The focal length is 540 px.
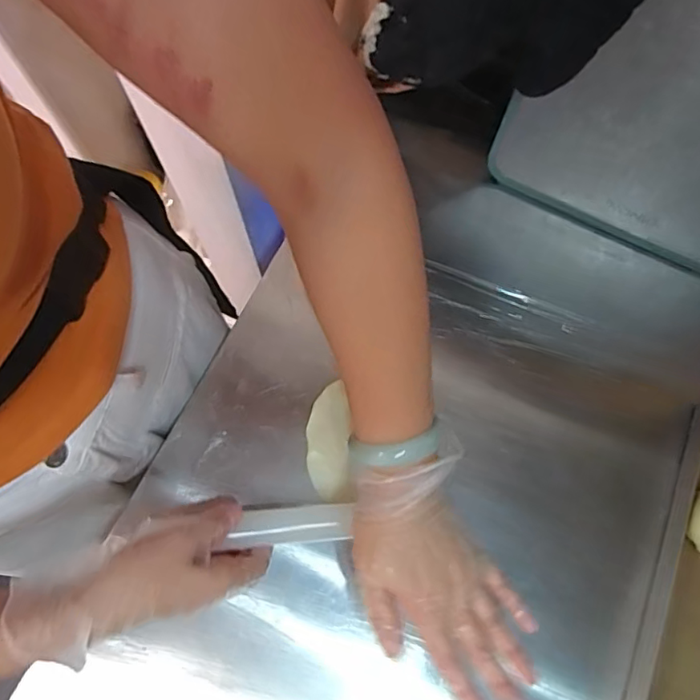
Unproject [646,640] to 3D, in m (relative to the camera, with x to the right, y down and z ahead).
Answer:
(0.233, 0.228, 0.418)

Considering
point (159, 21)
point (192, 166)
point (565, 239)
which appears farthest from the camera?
point (192, 166)

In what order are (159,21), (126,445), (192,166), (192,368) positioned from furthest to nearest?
(192,166)
(192,368)
(126,445)
(159,21)

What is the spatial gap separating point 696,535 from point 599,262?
0.290 m

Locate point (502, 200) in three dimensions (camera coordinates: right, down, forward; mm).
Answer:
(159, -155, 570)

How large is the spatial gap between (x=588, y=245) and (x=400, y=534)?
0.382m

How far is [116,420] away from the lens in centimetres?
38.1

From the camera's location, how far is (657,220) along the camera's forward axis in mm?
494

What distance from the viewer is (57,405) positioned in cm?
33.4

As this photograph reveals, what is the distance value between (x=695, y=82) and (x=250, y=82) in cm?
35.4

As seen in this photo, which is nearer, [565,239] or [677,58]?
[677,58]

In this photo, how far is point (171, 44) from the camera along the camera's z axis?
6.83 inches

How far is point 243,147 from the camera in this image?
0.747 ft

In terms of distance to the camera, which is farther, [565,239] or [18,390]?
[565,239]

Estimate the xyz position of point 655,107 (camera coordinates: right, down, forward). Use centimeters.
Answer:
(23.0, -18.2, 41.4)

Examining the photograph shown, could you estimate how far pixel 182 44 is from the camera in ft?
0.568

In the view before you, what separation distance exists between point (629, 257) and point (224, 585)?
19.36 inches

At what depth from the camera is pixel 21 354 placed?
311 mm

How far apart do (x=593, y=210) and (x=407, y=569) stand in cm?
37.8

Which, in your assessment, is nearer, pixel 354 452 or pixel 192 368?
pixel 354 452

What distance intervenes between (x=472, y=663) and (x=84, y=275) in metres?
0.348

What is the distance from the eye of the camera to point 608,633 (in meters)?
0.699

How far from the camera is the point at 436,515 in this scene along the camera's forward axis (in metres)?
0.357
